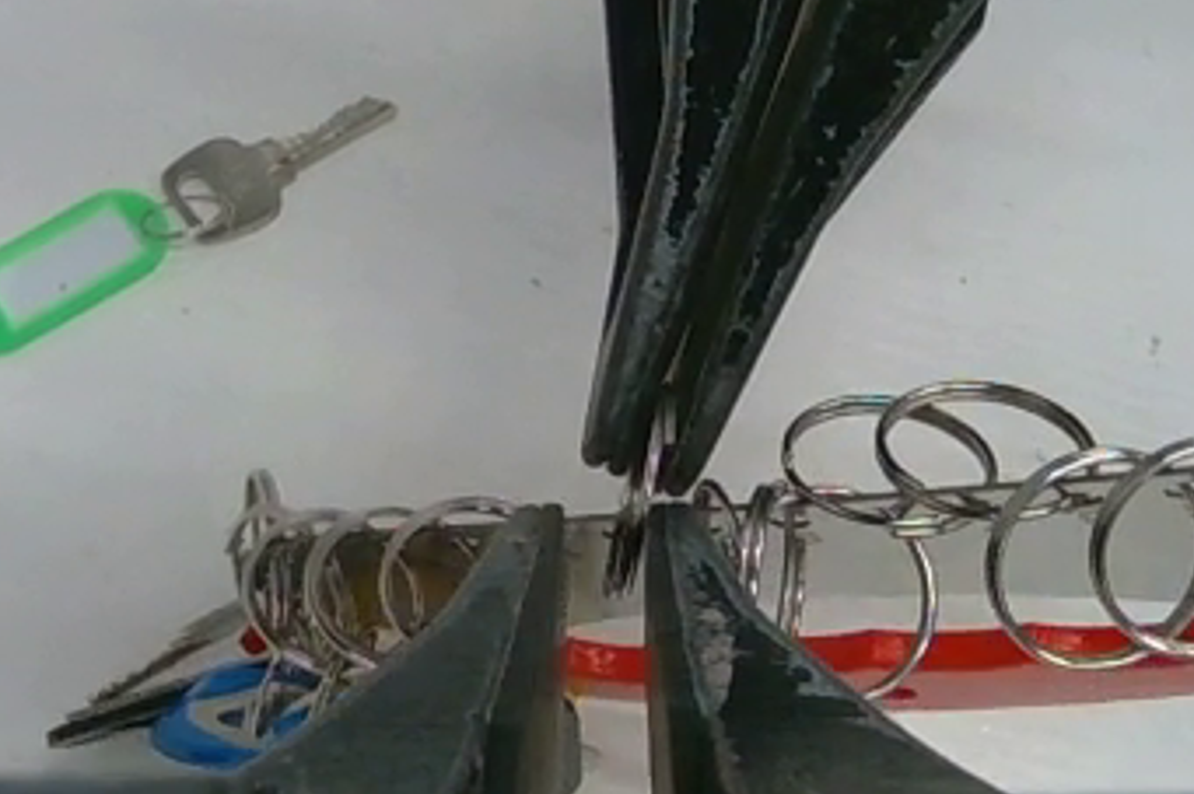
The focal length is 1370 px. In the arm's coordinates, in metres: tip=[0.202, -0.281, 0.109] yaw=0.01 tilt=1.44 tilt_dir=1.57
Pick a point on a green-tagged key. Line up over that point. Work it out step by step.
Green-tagged key: at (61, 271)
Going straight down, the gripper lands at: (598, 776)
Offset right in the picture ≈ -0.109 m
Offset up in the picture ≈ 0.100 m
Picture right, in the arm's axes = (cos(yaw), sin(yaw)) = (cos(0.01), sin(0.01)) = (1.000, 0.010)
Picture up, in the arm's axes = (-sin(yaw), cos(yaw)) = (-0.010, 1.000)
Move = offset right × picture right + offset up × picture up = -0.109 × (1.000, 0.010) + 0.100 × (-0.010, 1.000) = (-0.110, 0.099) m
Target = tip + move = (0.202, -0.281) + (-0.110, 0.099) = (0.092, -0.182) m
Distance to move = √((-0.110)² + 0.099²) = 0.148 m
Already lined up (within 0.02 m)? 0.148 ≥ 0.02, so no
